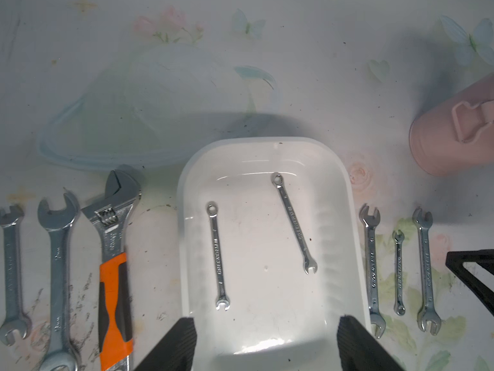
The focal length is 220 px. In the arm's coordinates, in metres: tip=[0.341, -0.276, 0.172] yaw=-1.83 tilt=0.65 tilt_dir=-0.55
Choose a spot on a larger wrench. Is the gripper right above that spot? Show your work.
Larger wrench: pixel (310, 264)
Going straight down, the gripper lands at: (237, 264)
Offset right in the picture ≈ 0.088 m
Offset up in the picture ≈ -0.004 m
Picture right, in the arm's axes = (cos(yaw), sin(yaw)) = (cos(-1.83), sin(-1.83)) = (-0.256, -0.967)
Picture up, in the arm's axes = (-sin(yaw), cos(yaw)) = (0.967, -0.256)
Move = offset right × picture right + offset up × picture up = 0.088 × (-0.256, -0.967) + (-0.004) × (0.967, -0.256) = (-0.026, -0.084) m
Target = tip + move = (0.341, -0.276) + (-0.026, -0.084) = (0.315, -0.360) m
Length of the move = √((-0.026)² + (-0.084)²) = 0.088 m
Lined up (within 0.02 m)? 0.088 ≥ 0.02, so no
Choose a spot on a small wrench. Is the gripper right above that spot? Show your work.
Small wrench: pixel (428, 316)
Going straight down, the gripper lands at: (237, 264)
Offset right in the picture ≈ 0.245 m
Offset up in the picture ≈ -0.069 m
Picture right, in the arm's axes = (cos(yaw), sin(yaw)) = (cos(-1.83), sin(-1.83)) = (-0.256, -0.967)
Picture up, in the arm's axes = (-sin(yaw), cos(yaw)) = (0.967, -0.256)
Move = offset right × picture right + offset up × picture up = 0.245 × (-0.256, -0.967) + (-0.069) × (0.967, -0.256) = (-0.129, -0.219) m
Target = tip + move = (0.341, -0.276) + (-0.129, -0.219) = (0.212, -0.495) m
Length of the move = √((-0.129)² + (-0.219)²) = 0.254 m
Lined up (within 0.02 m)? 0.254 ≥ 0.02, so no
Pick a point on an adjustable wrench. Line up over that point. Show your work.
Adjustable wrench: pixel (108, 212)
Going straight down, the gripper lands at: (237, 264)
Offset right in the picture ≈ -0.132 m
Offset up in the picture ≈ 0.054 m
Picture right, in the arm's axes = (cos(yaw), sin(yaw)) = (cos(-1.83), sin(-1.83)) = (-0.256, -0.967)
Picture up, in the arm's axes = (-sin(yaw), cos(yaw)) = (0.967, -0.256)
Move = offset right × picture right + offset up × picture up = -0.132 × (-0.256, -0.967) + 0.054 × (0.967, -0.256) = (0.086, 0.114) m
Target = tip + move = (0.341, -0.276) + (0.086, 0.114) = (0.427, -0.162) m
Length of the move = √(0.086² + 0.114²) = 0.143 m
Lined up to begin with (within 0.02 m)? 0.143 ≥ 0.02, so no
